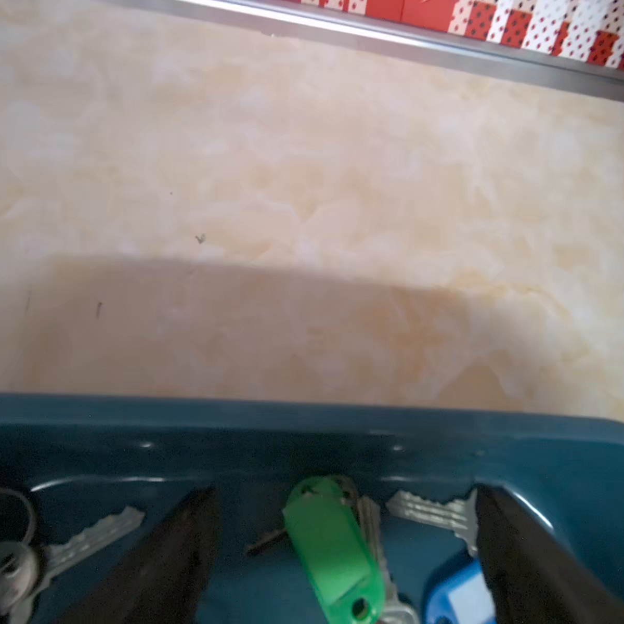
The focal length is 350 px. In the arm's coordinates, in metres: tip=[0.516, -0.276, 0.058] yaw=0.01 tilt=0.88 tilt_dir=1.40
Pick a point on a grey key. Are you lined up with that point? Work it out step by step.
Grey key: at (452, 516)
Going straight down, the gripper lands at: (325, 496)
Error right in the picture ≈ 0.052 m
Error up in the picture ≈ -0.009 m
Picture right, in the arm's axes = (cos(yaw), sin(yaw)) = (cos(0.01), sin(0.01)) = (1.000, 0.010)
Picture up, in the arm's axes = (-sin(yaw), cos(yaw)) = (-0.010, 1.000)
Move = error right × picture right + error up × picture up = 0.052 × (1.000, 0.010) + (-0.009) × (-0.010, 1.000) = (0.052, -0.008) m
Target = tip + move = (0.516, -0.276) + (0.052, -0.008) = (0.568, -0.284) m
Distance to move = √(0.052² + (-0.008)²) = 0.053 m
Lined up (within 0.02 m)? 0.053 ≥ 0.02, so no
